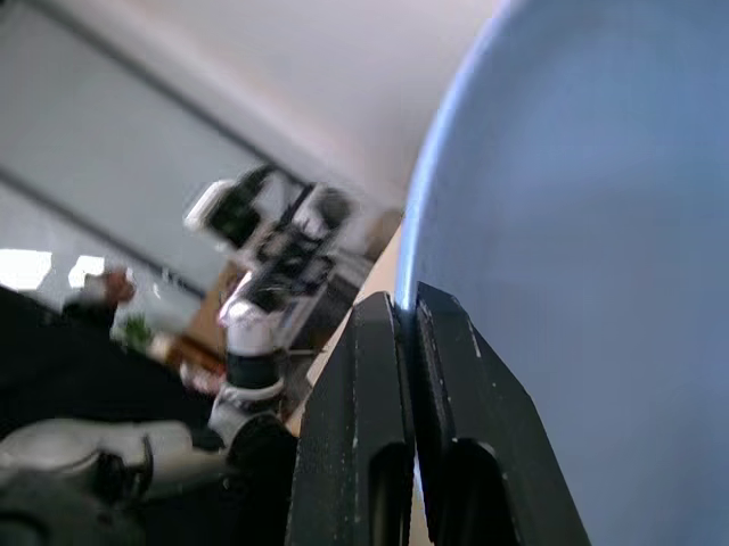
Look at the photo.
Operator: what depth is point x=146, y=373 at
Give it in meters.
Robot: 0.911 meters
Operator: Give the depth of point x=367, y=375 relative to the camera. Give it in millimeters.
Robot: 66 millimeters
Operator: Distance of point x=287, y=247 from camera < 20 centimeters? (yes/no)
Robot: no
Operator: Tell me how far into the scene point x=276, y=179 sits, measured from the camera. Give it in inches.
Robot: 15.1 inches
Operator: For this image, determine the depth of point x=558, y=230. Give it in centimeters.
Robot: 12.1 centimeters
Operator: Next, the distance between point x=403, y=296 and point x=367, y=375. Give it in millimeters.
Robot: 21 millimeters
